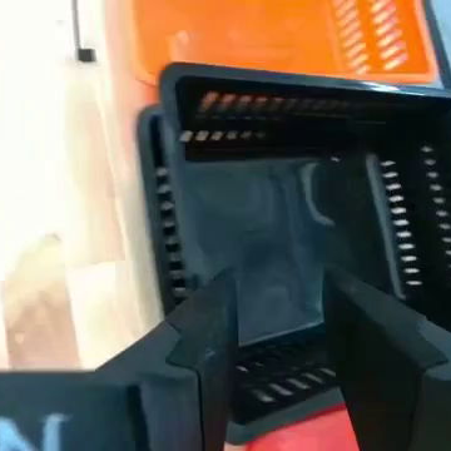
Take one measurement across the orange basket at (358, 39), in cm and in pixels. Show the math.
Real span ≈ 16.1 cm
Edge pixels: (130, 41), (430, 41)
Apparent span = 430 − 130 = 300 px
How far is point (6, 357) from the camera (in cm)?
30.1
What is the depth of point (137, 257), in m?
0.344
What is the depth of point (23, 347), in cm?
30.6
